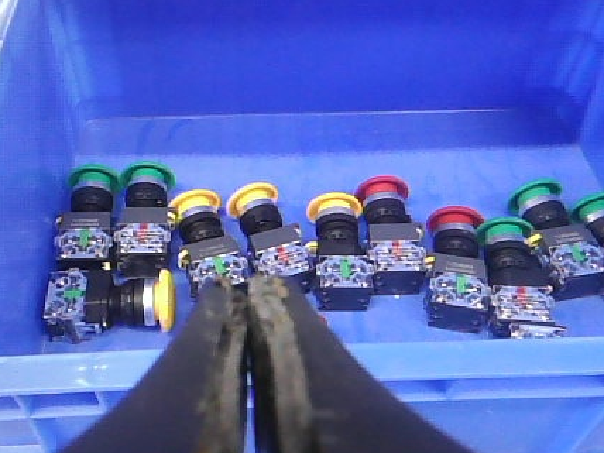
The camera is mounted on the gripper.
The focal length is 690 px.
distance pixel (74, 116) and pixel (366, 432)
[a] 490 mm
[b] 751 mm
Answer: a
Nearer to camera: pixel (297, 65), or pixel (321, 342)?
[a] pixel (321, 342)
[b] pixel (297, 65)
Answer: a
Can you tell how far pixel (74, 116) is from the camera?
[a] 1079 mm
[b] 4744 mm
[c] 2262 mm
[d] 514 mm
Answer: d
